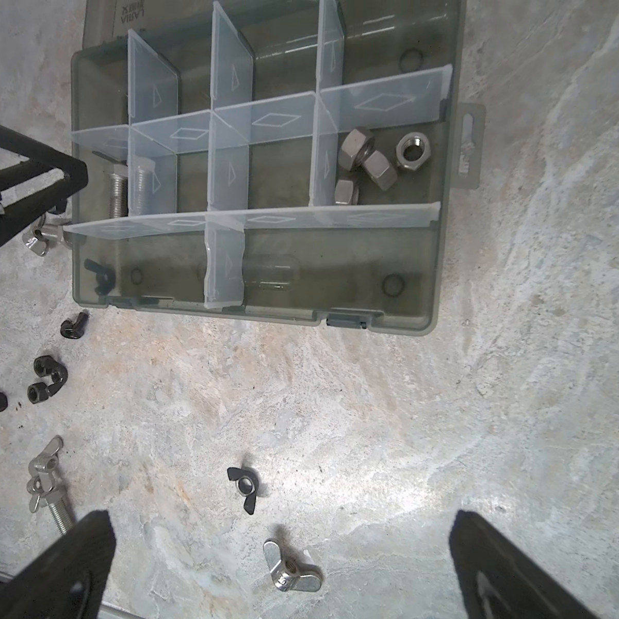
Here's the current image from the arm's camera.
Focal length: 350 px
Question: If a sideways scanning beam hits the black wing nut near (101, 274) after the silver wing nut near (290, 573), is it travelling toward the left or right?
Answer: Left.

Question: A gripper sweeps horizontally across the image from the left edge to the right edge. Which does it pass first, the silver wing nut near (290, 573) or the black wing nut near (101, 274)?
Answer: The black wing nut.

